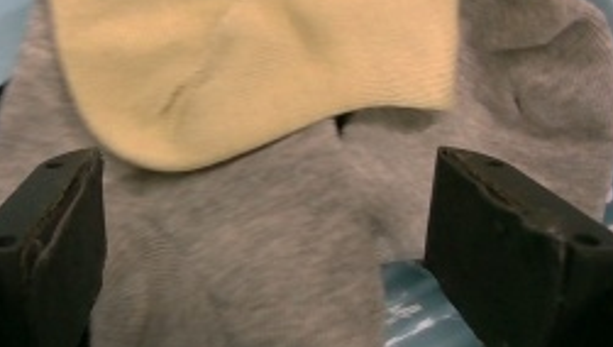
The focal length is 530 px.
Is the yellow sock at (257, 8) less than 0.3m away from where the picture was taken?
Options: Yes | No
Yes
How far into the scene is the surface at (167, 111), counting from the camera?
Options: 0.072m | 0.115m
0.115m
